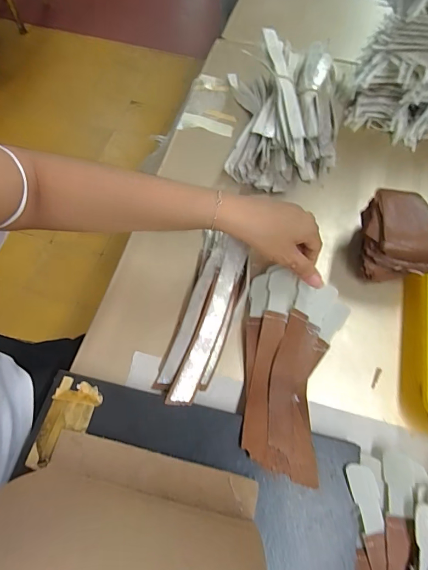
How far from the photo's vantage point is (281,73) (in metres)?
0.500

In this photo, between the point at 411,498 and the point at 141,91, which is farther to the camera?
the point at 141,91

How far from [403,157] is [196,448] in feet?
1.657

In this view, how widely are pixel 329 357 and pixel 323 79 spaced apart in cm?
40.5

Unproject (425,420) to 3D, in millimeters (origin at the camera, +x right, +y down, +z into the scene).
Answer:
(222, 142, 372)

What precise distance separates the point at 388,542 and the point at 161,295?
0.322 meters

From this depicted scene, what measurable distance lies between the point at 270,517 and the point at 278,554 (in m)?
0.027

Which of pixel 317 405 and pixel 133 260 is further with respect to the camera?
pixel 133 260

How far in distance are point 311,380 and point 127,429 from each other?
197mm

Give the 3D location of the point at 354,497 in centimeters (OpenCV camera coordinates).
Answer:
(12.6, 19.0, 31.7)

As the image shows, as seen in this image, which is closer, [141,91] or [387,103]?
[387,103]

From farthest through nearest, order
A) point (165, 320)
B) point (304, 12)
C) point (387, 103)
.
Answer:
point (304, 12) → point (387, 103) → point (165, 320)

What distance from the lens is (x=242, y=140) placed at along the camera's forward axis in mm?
500

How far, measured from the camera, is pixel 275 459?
32.2 centimetres

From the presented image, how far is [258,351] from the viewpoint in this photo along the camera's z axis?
38.1cm

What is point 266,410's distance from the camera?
0.344 metres

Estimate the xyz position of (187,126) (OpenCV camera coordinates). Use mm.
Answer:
(-41, -244, 548)

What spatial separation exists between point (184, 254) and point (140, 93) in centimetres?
176.1

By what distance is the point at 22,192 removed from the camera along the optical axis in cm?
30.4

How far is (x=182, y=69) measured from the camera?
5.779 feet

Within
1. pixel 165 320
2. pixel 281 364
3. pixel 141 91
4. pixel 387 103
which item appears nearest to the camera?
pixel 281 364

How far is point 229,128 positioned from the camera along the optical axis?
0.550m

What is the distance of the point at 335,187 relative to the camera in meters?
0.510
